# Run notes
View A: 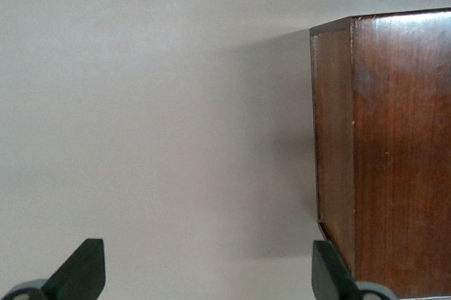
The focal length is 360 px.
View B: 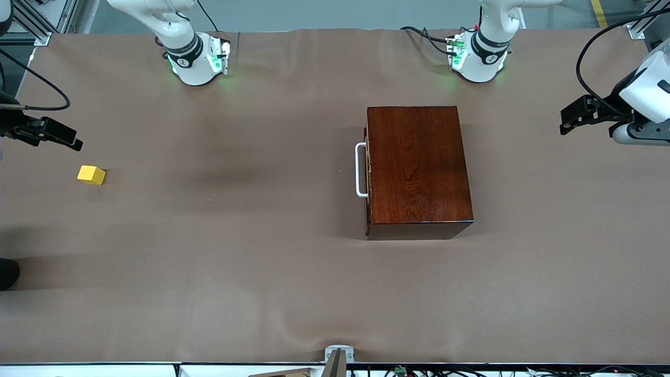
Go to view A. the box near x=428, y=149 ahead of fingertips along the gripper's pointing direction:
23.2 cm
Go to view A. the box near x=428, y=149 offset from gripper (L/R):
23.2 cm right
